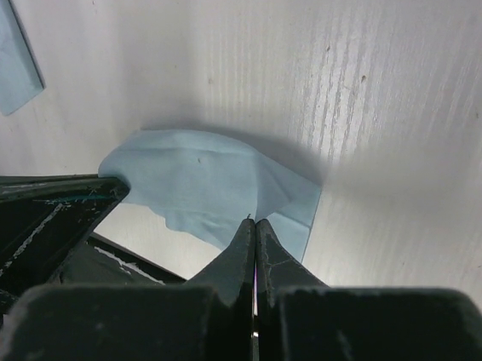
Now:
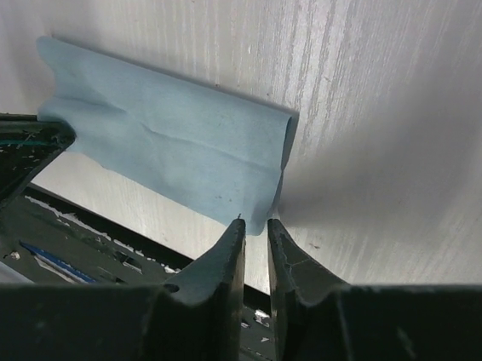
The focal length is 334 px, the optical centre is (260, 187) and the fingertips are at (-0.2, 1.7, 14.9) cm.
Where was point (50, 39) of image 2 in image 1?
[139, 131]
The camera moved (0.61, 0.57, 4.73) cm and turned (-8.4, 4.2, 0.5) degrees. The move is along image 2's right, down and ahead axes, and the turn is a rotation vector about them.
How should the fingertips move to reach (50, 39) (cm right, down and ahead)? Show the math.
In image 1: (139, 131)
Lens distortion: small
Without the rotation = (139, 131) rotated by (8.4, -4.2, -0.5) degrees = (105, 78)
Shift in x = 105 − 50 = 55 px
Pixels from centre = 105 − 260 = -155 px
Depth = (focal length × move right − pixels from centre × move ahead) ÷ shift = (334 × 0.61 − (-155) × 4.73) ÷ 55 = (203.74 − (-733.15)) ÷ 55 = 936.89 ÷ 55 = 17.0 cm
Right of the camera ≈ -10.9 cm
Down from the camera ≈ -7.7 cm
From the fingertips = (right, down, depth) − fingertips = (-10.9, -7.7, 17.0) − (-0.2, 1.7, 14.9) = (-10.7, -9.4, 2.1) cm
Between the fingers? no
